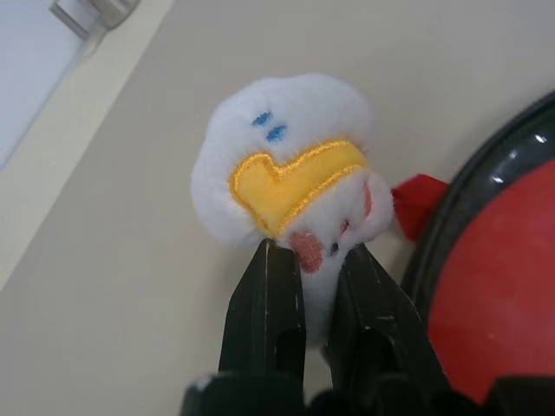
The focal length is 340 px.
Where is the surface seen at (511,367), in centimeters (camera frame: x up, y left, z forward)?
(-5.1, -7.1, 10.7)

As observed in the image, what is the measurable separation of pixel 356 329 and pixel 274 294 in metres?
0.017

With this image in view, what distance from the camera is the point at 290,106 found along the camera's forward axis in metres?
0.087

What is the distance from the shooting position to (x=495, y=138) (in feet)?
0.433

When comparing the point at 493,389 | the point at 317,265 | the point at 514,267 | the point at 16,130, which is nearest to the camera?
the point at 493,389

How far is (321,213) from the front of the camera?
3.05 inches

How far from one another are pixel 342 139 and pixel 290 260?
36 mm

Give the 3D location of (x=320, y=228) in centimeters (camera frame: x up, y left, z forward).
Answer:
(-0.5, -0.8, 7.7)

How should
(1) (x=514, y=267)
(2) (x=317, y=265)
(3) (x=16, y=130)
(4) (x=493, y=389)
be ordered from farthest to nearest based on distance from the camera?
(3) (x=16, y=130)
(1) (x=514, y=267)
(2) (x=317, y=265)
(4) (x=493, y=389)

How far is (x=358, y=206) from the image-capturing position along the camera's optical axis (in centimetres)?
8.3

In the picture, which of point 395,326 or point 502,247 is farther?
point 502,247

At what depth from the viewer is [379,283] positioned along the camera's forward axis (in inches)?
2.84

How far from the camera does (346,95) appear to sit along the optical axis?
94 mm

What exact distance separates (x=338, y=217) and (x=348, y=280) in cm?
1.5

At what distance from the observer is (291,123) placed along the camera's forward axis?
86mm

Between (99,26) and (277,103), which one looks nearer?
(277,103)

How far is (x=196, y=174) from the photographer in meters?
0.098

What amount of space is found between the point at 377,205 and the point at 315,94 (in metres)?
0.033

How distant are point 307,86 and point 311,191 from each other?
0.099 feet

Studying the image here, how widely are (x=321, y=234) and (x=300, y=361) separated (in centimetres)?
2.7

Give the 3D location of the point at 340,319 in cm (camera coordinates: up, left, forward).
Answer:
(-2.4, -1.2, 7.3)

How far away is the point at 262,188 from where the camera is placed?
84 millimetres

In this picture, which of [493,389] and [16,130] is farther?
[16,130]
